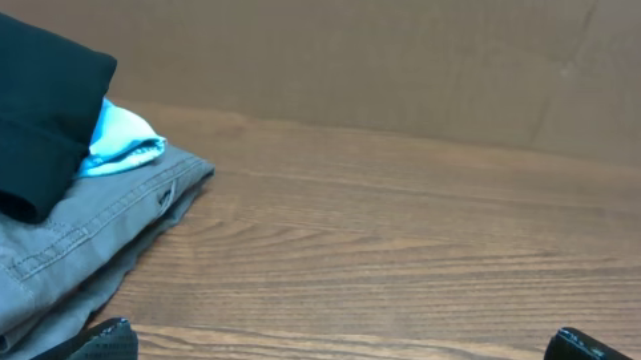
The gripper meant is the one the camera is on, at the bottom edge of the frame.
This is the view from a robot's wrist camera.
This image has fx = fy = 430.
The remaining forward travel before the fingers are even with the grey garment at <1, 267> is 10.4 cm.
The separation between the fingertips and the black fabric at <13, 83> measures 30.7 cm.
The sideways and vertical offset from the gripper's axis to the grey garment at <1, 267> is 17.1 cm to the left and 5.6 cm down.
